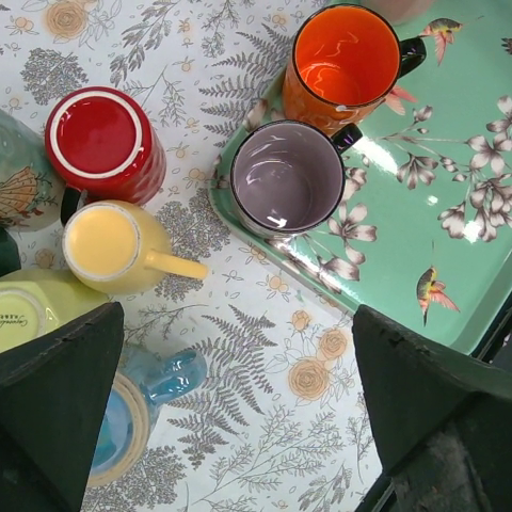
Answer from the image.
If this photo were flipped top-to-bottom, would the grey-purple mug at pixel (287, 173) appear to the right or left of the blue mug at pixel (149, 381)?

Right

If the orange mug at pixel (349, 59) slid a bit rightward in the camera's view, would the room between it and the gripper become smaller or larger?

Larger

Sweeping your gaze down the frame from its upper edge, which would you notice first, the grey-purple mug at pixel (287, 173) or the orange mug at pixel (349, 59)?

The orange mug

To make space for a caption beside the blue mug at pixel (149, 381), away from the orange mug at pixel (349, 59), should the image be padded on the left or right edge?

Left

